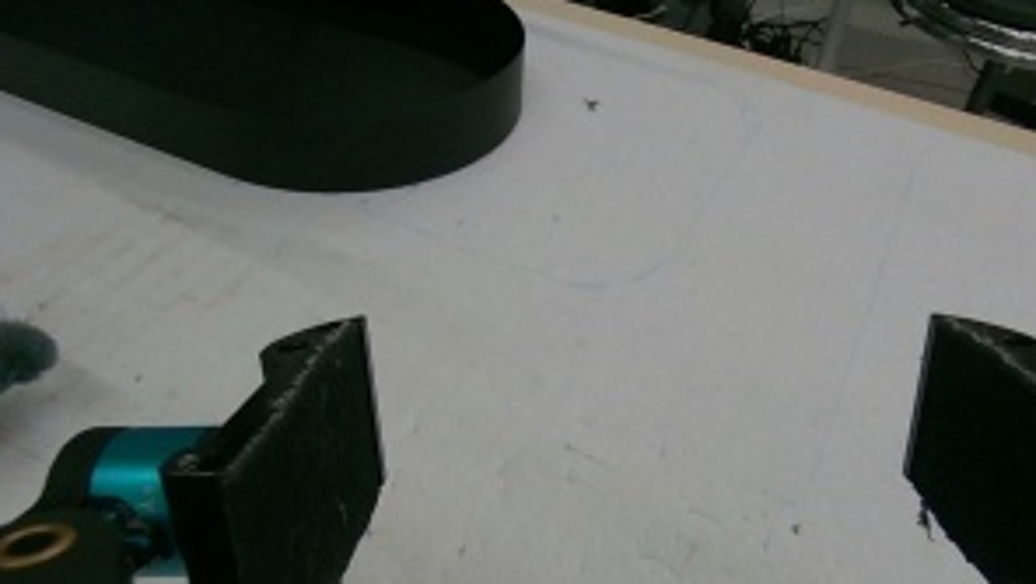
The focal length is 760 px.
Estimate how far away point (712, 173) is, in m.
0.315
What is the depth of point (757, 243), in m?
0.283
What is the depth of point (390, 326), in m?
0.238
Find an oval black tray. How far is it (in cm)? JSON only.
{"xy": [309, 85], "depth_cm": 33.7}
